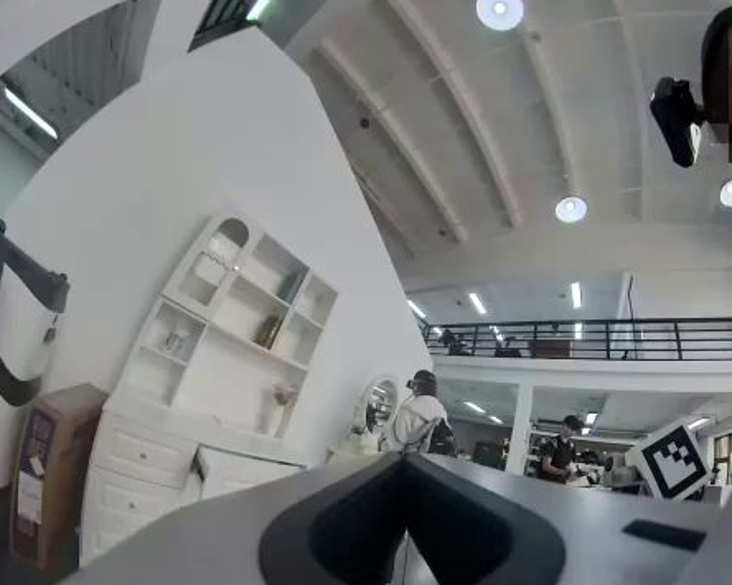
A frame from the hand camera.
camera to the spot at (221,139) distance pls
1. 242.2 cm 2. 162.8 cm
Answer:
2
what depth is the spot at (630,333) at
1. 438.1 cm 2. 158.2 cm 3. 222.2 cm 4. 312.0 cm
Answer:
4
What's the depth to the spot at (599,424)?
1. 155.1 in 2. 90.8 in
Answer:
1
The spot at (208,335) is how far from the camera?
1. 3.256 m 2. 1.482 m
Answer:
2
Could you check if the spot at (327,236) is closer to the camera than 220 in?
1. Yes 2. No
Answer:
1
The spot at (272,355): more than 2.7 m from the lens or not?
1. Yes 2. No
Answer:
2
